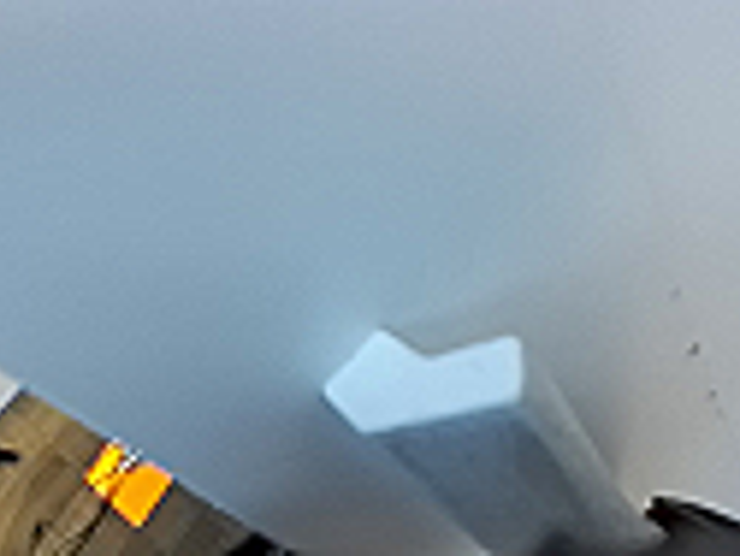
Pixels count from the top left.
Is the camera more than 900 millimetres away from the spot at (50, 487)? yes
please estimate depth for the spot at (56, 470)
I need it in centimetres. around 225.8 centimetres
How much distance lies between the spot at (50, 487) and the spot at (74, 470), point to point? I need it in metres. around 0.129 metres
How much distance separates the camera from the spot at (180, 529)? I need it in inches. around 65.2 inches
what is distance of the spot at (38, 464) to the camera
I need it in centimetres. around 238.7 centimetres
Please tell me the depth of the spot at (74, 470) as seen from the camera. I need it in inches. around 85.8 inches
